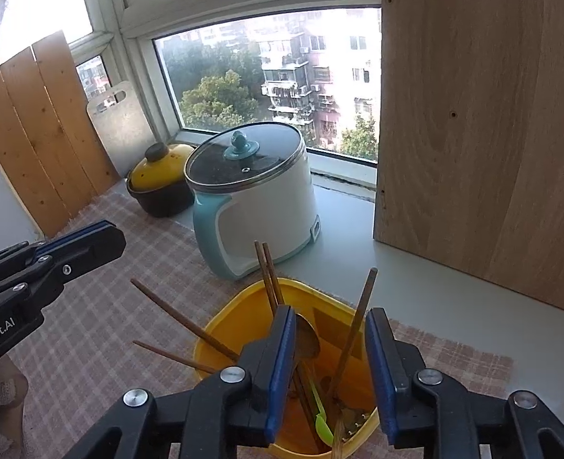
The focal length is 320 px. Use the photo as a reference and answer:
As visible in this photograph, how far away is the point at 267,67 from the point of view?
1.868ft

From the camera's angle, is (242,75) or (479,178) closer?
(479,178)

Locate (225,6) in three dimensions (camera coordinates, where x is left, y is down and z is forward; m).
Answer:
(0.107, -0.368, 0.440)

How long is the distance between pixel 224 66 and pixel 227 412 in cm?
69.8

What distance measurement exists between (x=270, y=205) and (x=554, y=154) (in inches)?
13.14

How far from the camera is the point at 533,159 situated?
0.253 meters

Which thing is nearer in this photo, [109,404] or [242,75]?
[109,404]

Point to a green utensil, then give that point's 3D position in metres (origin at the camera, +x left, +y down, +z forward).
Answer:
[323, 422], at (-0.025, 0.131, 0.190)

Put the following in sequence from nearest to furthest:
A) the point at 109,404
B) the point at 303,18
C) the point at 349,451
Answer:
the point at 349,451
the point at 109,404
the point at 303,18

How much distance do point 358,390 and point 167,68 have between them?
847 millimetres

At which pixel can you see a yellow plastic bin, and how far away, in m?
(239, 327), 0.269 m

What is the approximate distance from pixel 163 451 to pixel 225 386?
27 mm

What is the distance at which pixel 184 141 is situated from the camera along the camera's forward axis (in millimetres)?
825

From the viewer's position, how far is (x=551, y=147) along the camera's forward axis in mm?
232

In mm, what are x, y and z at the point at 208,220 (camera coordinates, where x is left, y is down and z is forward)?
(85, -10, 369)

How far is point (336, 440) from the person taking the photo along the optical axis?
0.540ft

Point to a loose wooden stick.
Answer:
(355,332)

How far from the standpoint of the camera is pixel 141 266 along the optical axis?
0.525 metres

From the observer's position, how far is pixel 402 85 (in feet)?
1.039

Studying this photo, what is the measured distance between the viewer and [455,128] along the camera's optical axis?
0.986 feet
